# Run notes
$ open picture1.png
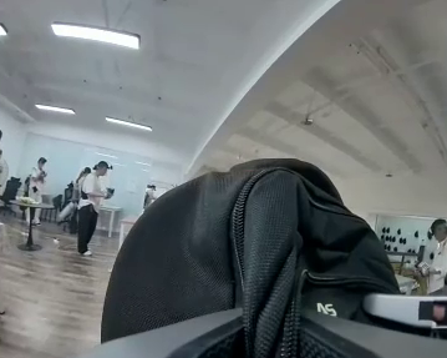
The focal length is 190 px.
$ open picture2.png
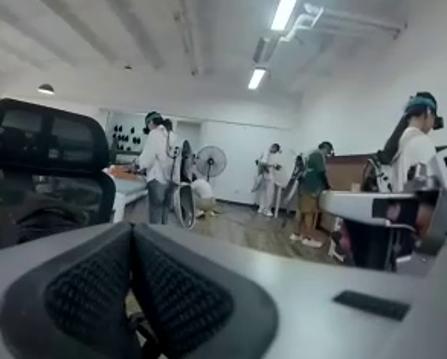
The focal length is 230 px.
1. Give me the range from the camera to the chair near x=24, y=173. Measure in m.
0.46 m, roughly.
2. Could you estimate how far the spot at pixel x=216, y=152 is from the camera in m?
Looks like 5.86 m.
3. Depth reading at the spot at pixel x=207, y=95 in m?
About 6.22 m from the camera.
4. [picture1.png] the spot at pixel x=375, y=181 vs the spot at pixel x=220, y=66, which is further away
It's the spot at pixel x=375, y=181.
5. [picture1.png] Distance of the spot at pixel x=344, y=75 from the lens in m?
Maybe 2.53 m.
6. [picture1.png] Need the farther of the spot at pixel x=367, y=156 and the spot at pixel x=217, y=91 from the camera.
My answer is the spot at pixel x=367, y=156.
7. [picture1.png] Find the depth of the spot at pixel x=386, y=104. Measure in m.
Roughly 2.62 m.
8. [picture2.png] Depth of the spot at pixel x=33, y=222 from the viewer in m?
The spot at pixel x=33, y=222 sits about 0.41 m away.
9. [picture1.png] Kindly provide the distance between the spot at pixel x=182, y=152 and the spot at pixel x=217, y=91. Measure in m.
Estimated: 2.65 m.
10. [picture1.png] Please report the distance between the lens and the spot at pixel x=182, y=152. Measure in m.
Roughly 6.24 m from the viewpoint.
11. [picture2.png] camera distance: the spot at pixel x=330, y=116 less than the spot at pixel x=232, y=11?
Nope
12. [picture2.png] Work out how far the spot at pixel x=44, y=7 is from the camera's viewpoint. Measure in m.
2.72 m from the camera.
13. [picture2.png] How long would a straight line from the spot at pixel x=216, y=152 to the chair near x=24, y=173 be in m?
approx 5.46 m
